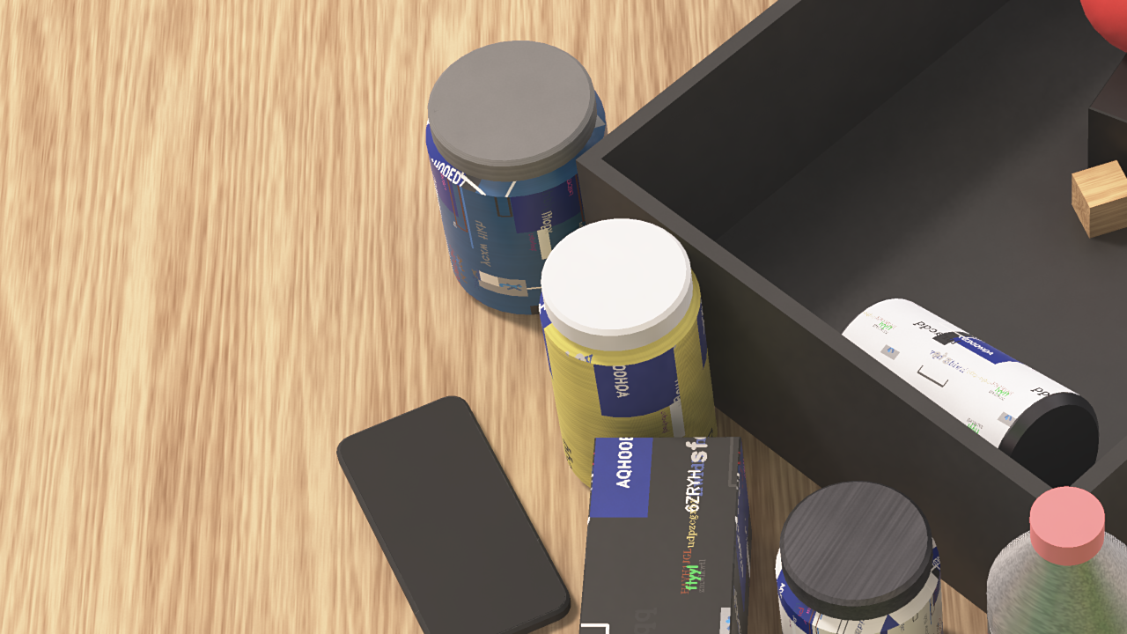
the jar at x=510, y=164 depth (from camera)	1.7 metres
the cube at x=1101, y=198 depth (from camera)	1.7 metres
the surface at x=695, y=571 depth (from camera)	1.6 metres
the surface at x=857, y=490 depth (from camera)	1.6 metres
the surface at x=226, y=99 depth (from camera)	1.9 metres
the surface at x=881, y=13 depth (from camera)	1.8 metres
point-to-point distance the jar at x=510, y=164–the cube at x=1101, y=198	0.3 metres
real distance the surface at x=613, y=414 to the surface at x=226, y=99	0.4 metres
